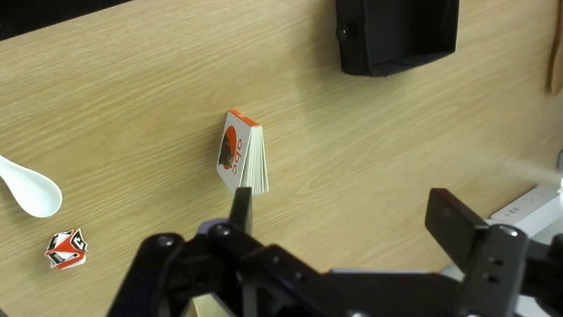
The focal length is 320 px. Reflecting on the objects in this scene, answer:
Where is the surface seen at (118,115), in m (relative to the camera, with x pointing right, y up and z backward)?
(-0.203, 0.055, -0.401)

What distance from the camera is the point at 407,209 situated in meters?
0.69

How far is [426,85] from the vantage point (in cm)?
59.0

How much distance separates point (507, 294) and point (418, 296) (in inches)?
0.79

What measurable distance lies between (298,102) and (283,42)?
91 mm

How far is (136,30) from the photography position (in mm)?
380

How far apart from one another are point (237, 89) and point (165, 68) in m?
0.10

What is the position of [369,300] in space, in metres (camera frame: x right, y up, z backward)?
(0.022, -0.036, -0.082)

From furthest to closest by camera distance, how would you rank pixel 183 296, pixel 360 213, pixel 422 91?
pixel 360 213
pixel 422 91
pixel 183 296

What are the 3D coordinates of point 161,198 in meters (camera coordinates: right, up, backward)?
(-0.171, -0.054, -0.458)

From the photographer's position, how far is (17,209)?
0.39 meters

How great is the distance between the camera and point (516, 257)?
0.306ft

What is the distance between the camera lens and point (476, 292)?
0.08 m

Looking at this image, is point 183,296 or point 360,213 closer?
point 183,296

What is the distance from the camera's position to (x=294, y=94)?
0.49 meters

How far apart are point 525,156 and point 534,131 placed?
0.06m

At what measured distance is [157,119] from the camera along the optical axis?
0.42 m

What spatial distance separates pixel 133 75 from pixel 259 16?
17.9 cm

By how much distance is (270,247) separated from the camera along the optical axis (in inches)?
3.85

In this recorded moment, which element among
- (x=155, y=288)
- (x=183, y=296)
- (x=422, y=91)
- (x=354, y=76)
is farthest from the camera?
(x=422, y=91)

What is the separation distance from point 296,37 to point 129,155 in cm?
28.0

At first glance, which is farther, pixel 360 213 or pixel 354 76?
pixel 360 213

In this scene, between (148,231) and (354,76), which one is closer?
(148,231)
